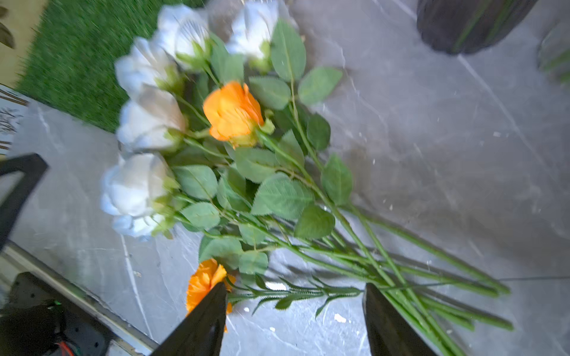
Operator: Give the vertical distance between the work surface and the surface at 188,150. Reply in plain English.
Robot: The surface at 188,150 is 4.3 cm above the work surface.
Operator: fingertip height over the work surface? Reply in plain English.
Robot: To bring its tips level with the work surface, the hand must descend 14.7 cm.
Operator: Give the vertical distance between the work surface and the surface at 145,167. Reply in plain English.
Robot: Measured up from the work surface, the surface at 145,167 is at 9.3 cm.
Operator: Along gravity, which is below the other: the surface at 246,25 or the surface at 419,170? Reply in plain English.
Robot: Of the surface at 246,25 and the surface at 419,170, the surface at 419,170 is lower.
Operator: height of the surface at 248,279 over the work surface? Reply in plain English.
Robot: Relative to the work surface, the height of the surface at 248,279 is 0.0 cm.
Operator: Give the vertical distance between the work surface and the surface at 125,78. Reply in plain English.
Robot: The surface at 125,78 is 6.7 cm above the work surface.
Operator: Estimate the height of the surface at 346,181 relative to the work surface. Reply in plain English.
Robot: The surface at 346,181 is 3.7 cm above the work surface.
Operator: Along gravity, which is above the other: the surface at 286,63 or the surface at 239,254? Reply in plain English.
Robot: Of the surface at 286,63 and the surface at 239,254, the surface at 286,63 is higher.
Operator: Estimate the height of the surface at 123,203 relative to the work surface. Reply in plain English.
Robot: Measured up from the work surface, the surface at 123,203 is at 9.2 cm.
